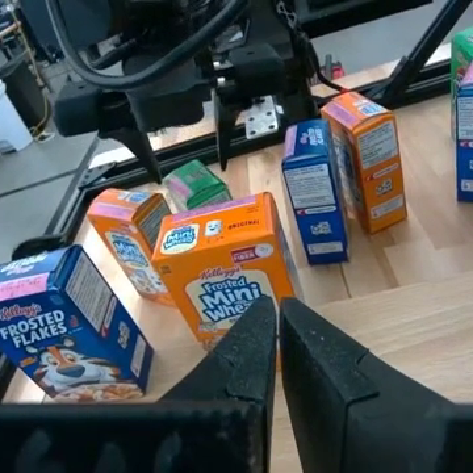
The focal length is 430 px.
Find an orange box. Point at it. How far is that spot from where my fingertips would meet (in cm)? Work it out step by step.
Where the fingertips would meet: pixel (277, 315), depth ≈ 11.0 cm
Orange box: pixel (363, 125), depth ≈ 37.0 cm
Forward = object depth - fingertip depth = 37.0 - 11.0 = 26.0 cm
Right of the fingertips ≈ 9.9 cm
Down from the fingertips ≈ -11.9 cm
Distance = √(forward² + right² + down²) = √(26.0² + 9.9² + (-11.9)²) = 30.3 cm
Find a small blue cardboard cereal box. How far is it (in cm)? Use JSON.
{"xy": [45, 309], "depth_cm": 26.1}
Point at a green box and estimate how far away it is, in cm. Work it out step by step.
Pixel: (197, 189)
Opposite edges: (173, 199), (217, 177)
Size in the image = √((217 - 173)² + (199 - 177)²) = 49 px
True size ≈ 4.5 cm
Distance from the camera = focal length · true size / size in the image = 430 · 4.5 / 49 = 39.5 cm
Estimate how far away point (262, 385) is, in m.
0.063
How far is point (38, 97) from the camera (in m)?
4.055
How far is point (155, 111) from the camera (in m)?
0.284
